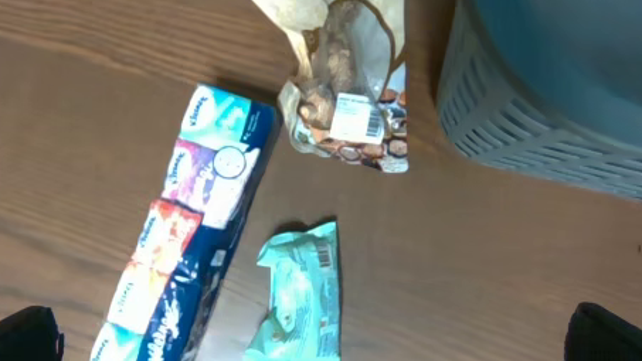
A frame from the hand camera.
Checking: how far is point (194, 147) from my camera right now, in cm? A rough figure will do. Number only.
38
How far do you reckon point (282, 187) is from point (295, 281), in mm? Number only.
93
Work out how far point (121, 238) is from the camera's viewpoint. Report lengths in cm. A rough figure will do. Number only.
43
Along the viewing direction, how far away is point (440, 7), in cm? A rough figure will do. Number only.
45
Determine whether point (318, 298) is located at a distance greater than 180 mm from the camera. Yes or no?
Yes
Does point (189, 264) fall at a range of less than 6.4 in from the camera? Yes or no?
No
